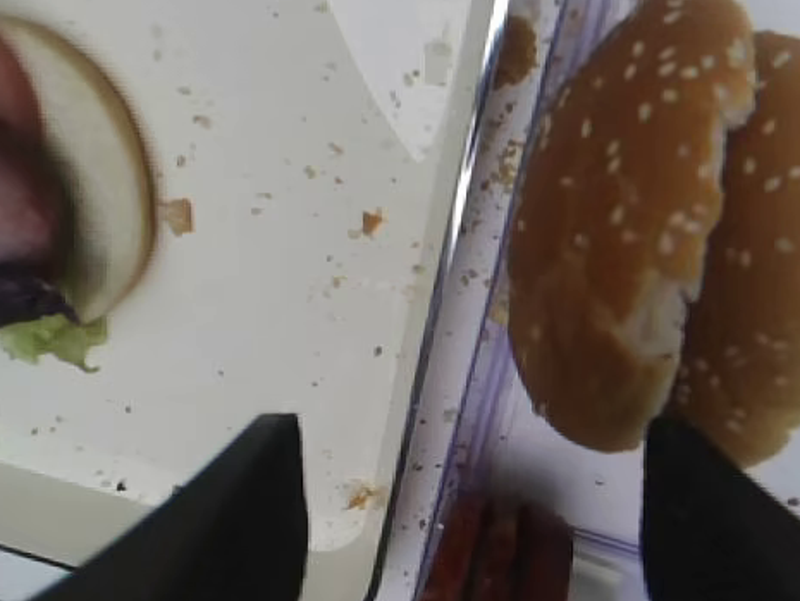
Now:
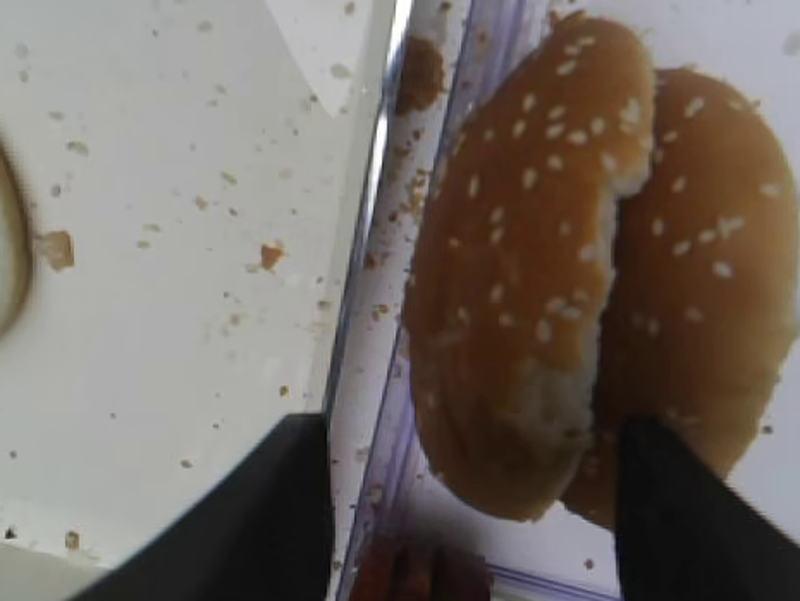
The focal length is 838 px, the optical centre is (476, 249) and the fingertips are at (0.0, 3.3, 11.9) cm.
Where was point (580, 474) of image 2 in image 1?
[673, 401]
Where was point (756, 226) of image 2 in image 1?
out of view
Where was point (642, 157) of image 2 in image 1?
[748, 91]
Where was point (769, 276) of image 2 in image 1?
out of view
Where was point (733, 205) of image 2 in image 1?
out of view
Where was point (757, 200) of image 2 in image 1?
out of view
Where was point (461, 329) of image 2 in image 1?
[578, 254]
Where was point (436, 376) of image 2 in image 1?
[542, 307]
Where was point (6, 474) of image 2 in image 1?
[120, 429]
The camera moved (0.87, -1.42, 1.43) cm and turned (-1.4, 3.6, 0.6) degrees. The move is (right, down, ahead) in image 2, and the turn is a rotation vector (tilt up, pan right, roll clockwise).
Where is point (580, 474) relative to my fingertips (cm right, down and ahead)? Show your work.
In image 1: (673, 401)
Lens distortion: small
Without the rotation = (673, 401) rotated by (1.4, -3.6, -0.6) degrees = (619, 376)
Shift in y = 376 - 474 = -98 px
Pixels from centre = 376 - 249 = 127 px
Depth = (focal length * move down - pixels from centre * move ahead) / shift = (838 * (-1.42) - 127 * 1.43) / (-98) = (-1189.96 - 181.61) / (-98) = -1371.57 / (-98) = 14.0 cm
Right of the camera = (x - centre x) * depth / focal length = (580 - 476) * 14.0 / 838 = 1.7 cm
Down from the camera = (y - centre y) * depth / focal length = (474 - 249) * 14.0 / 838 = 3.8 cm
From the fingertips = (right, down, depth) - fingertips = (1.7, 3.8, 14.0) - (0.0, 3.3, 11.9) = (1.7, 0.5, 2.1) cm
Between the fingers? no
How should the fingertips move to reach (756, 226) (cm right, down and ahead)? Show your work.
In image 1: out of view, so can't triangulate
Depth: about 12.3 cm
Right of the camera = (x - centre x) * depth / focal length = (756 - 476) * 12.3 / 838 = 4.1 cm
Down from the camera = (y - centre y) * depth / focal length = (226 - 249) * 12.3 / 838 = -0.3 cm
From the fingertips = (right, down, depth) - fingertips = (4.1, -0.3, 12.3) - (0.0, 3.3, 11.9) = (4.1, -3.6, 0.4) cm
Between the fingers? no
